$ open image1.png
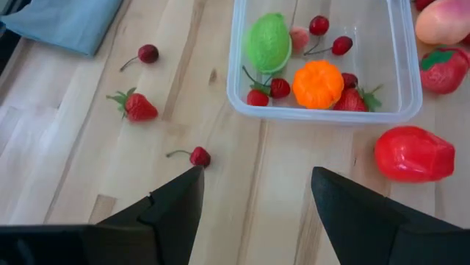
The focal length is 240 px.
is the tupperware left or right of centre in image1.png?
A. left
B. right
B.
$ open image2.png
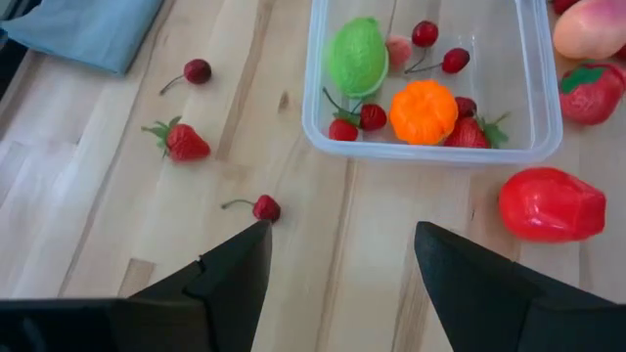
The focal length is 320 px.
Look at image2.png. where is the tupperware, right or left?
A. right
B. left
A.
